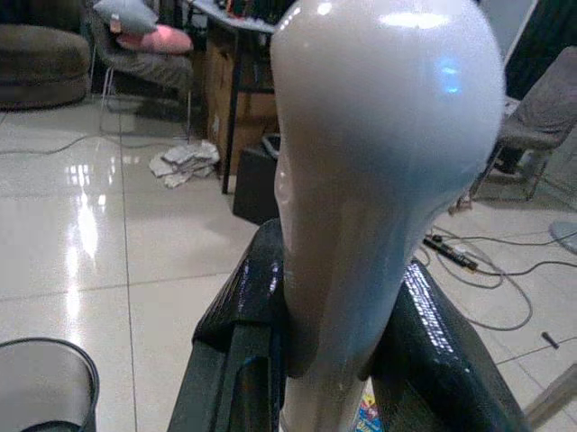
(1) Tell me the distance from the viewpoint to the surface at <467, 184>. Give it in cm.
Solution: 7.4 cm.
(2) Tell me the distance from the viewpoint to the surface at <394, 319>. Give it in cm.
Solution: 6.8 cm.
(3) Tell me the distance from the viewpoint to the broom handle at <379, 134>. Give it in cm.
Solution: 6.3 cm.
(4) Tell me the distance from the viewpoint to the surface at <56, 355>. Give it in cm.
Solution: 60.6 cm.
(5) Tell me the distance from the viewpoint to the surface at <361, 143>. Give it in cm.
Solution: 6.4 cm.
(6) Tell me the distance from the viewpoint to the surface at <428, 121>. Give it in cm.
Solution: 6.3 cm.
